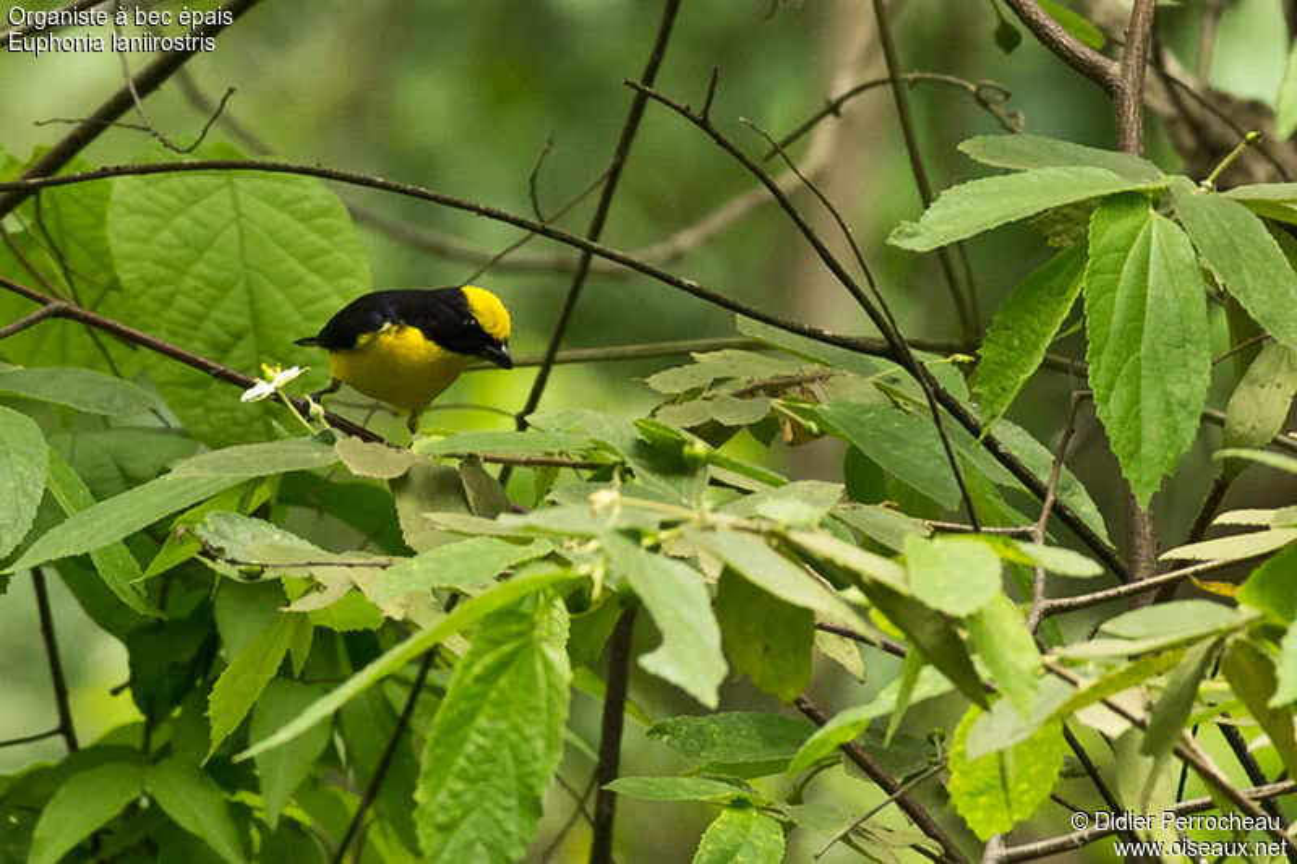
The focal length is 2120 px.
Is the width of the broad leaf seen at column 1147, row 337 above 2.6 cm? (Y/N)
Y
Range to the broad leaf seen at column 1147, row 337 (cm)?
97.4 cm
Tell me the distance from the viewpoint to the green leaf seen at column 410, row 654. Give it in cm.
86.2 cm
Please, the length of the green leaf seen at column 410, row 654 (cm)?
15.2 cm
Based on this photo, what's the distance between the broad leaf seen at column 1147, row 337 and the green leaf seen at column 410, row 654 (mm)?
370 mm
